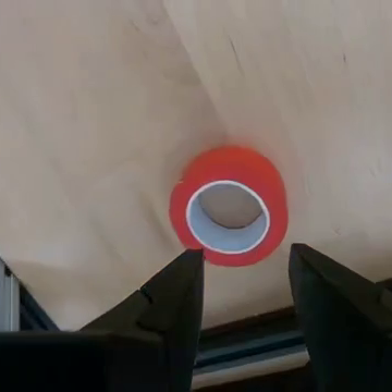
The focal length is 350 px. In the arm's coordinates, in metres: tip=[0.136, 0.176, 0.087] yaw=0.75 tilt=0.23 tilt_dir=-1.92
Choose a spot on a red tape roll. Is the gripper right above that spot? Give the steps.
Red tape roll: at (232, 207)
Spot straight below the gripper: (259, 181)
Error right in the image ≈ -0.015 m
Error up in the image ≈ -0.025 m
Image right, in the arm's axes = (cos(yaw), sin(yaw)) = (cos(0.75), sin(0.75)) = (0.732, 0.682)
Image up, in the arm's axes = (-sin(yaw), cos(yaw)) = (-0.682, 0.732)
Move = error right · image right + error up · image up = -0.015 · (0.732, 0.682) + (-0.025) · (-0.682, 0.732) = (0.006, -0.029) m
Goal = tip + move = (0.136, 0.176) + (0.006, -0.029) = (0.142, 0.147) m
Length of the move = √(0.006² + (-0.029)²) = 0.030 m
Lined up (within 0.02 m)? 0.030 ≥ 0.02, so no
